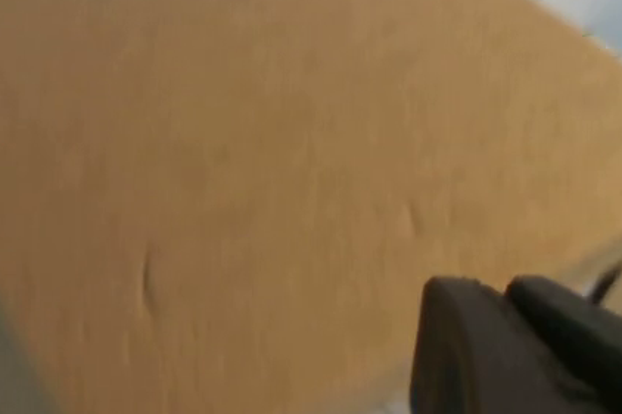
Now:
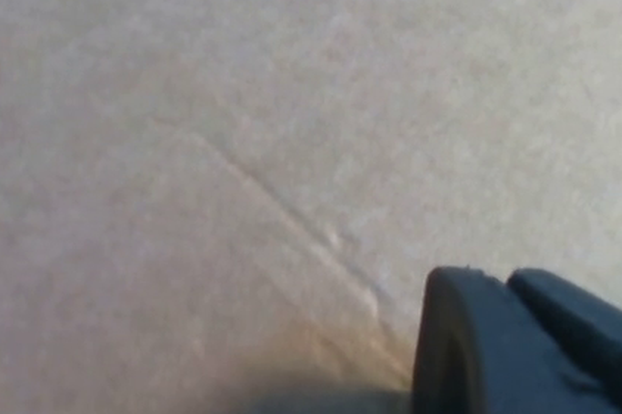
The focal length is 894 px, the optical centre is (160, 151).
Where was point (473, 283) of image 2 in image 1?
on the gripper
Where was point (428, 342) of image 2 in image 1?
on the gripper
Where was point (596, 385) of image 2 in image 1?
on the gripper
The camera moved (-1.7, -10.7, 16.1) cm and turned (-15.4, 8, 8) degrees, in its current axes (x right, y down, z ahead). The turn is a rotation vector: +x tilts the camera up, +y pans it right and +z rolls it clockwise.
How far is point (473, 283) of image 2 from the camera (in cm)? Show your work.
Same point in image 1: it moves with the camera, so can't triangulate
Depth ~ 11.4 cm
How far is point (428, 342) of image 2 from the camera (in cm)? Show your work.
Same point in image 1: it moves with the camera, so can't triangulate
Depth ~ 11.4 cm
